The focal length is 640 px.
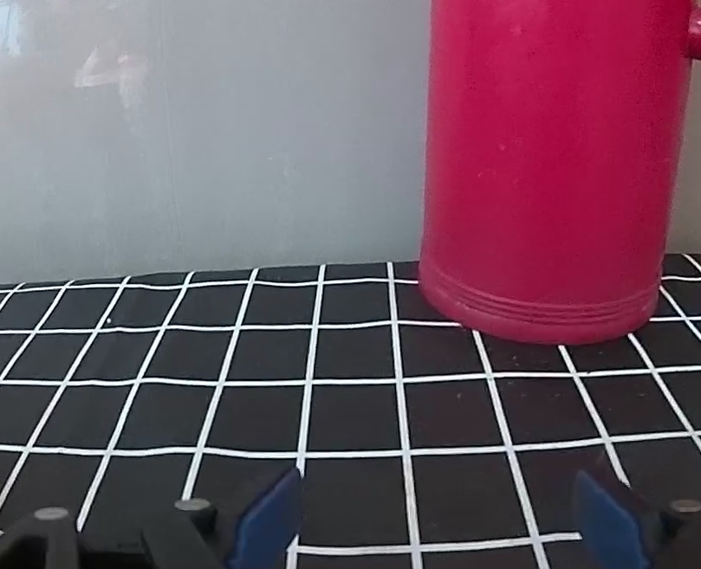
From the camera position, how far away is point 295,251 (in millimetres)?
411

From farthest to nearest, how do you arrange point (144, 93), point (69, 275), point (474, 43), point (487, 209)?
point (69, 275), point (144, 93), point (487, 209), point (474, 43)

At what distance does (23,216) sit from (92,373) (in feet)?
0.580

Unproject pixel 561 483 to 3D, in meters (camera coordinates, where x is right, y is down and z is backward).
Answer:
(0.074, 0.071, -0.213)

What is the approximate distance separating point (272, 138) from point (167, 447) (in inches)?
8.21

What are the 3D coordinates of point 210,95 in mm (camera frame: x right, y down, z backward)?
(-86, -113, -373)

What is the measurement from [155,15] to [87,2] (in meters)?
0.047

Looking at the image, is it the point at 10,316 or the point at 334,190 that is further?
the point at 334,190

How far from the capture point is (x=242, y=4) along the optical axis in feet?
1.149

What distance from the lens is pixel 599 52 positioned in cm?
24.9

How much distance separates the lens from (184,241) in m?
0.409

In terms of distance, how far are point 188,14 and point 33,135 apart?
0.129m

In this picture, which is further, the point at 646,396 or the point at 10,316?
the point at 10,316

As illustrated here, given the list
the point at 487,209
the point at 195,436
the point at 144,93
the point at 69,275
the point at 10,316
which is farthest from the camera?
the point at 69,275

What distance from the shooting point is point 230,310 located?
336 millimetres

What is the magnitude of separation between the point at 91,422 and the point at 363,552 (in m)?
0.133

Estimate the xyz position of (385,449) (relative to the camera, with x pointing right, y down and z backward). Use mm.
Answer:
(12, 62, -236)

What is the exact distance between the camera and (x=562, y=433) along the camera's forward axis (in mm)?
238

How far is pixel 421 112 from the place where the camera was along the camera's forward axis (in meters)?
0.376

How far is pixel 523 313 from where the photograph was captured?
0.972 feet

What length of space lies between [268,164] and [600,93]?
8.12 inches

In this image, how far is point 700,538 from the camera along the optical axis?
0.072 metres

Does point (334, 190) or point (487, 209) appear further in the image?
point (334, 190)
